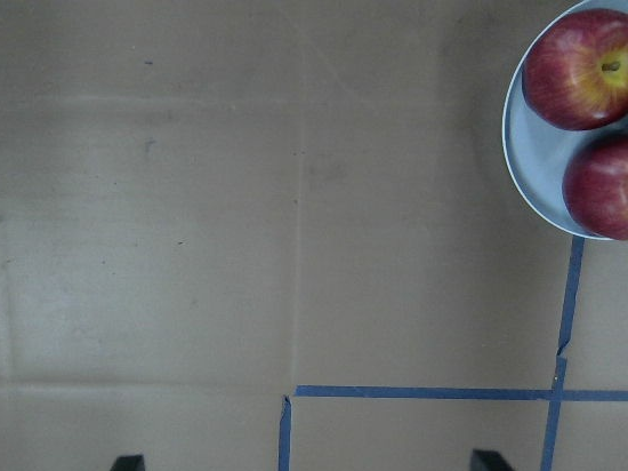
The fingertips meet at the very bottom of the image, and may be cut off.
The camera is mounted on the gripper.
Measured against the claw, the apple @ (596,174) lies right.
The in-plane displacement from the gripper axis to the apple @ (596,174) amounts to 225mm right and 104mm up.
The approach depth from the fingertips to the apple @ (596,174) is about 232mm.
